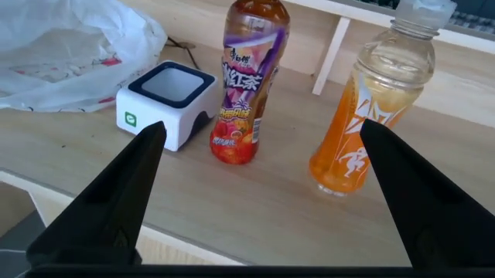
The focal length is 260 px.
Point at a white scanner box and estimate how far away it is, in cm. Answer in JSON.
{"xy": [171, 96], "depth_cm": 33.5}
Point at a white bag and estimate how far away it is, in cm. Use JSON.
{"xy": [81, 45], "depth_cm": 52.7}
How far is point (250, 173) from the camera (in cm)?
33.7
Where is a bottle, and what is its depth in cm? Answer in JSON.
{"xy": [394, 65], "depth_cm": 22.1}
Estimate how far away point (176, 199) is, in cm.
28.8
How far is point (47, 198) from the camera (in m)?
0.286
